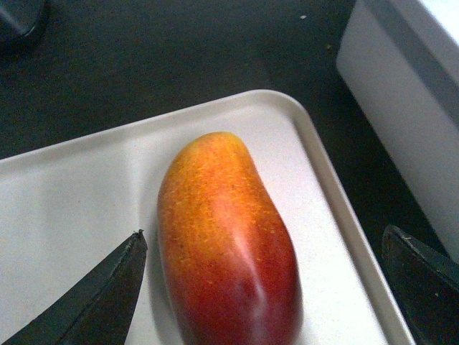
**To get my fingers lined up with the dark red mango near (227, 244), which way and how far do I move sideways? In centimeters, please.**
1.2 centimeters left

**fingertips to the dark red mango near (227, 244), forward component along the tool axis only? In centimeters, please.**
around 1.0 centimeters

